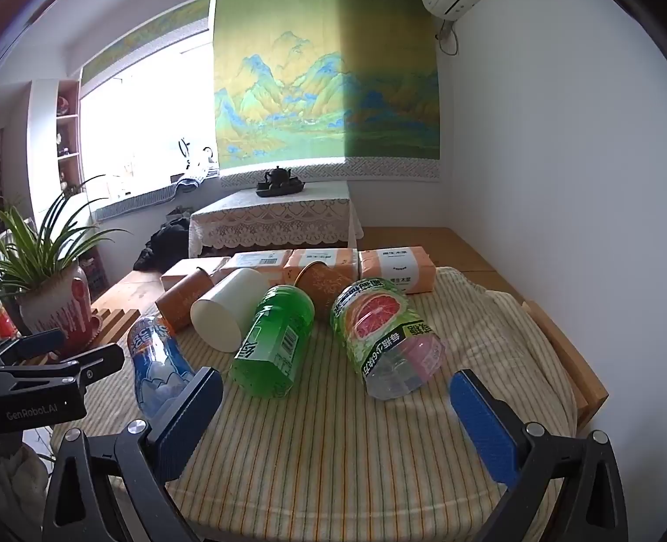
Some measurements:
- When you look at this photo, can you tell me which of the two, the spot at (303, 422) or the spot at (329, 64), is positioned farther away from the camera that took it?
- The spot at (329, 64).
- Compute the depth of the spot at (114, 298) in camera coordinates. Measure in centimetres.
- Roughly 108.9 cm.
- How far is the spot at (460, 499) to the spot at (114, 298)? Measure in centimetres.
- Roughly 158.9 cm.
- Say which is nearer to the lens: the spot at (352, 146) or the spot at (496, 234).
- The spot at (496, 234).
